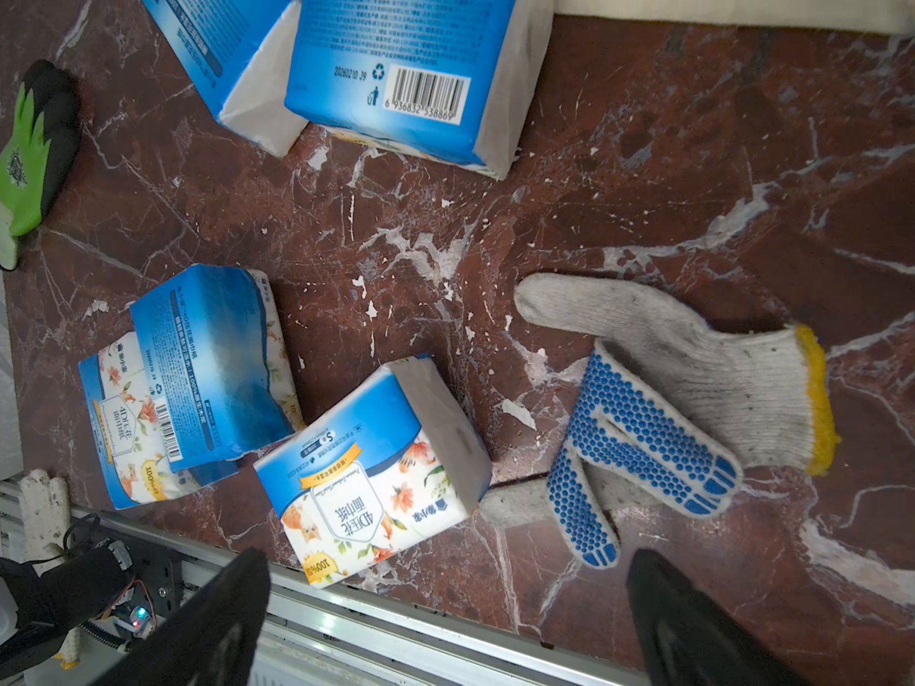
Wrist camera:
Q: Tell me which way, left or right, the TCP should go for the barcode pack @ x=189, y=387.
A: left
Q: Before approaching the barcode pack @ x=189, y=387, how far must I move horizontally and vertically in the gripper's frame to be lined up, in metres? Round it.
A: left: 0.19 m, down: 0.06 m
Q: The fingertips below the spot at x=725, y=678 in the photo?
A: no
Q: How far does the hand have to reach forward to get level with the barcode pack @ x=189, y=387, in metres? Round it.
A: about 0.17 m
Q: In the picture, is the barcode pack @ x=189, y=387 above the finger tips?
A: yes
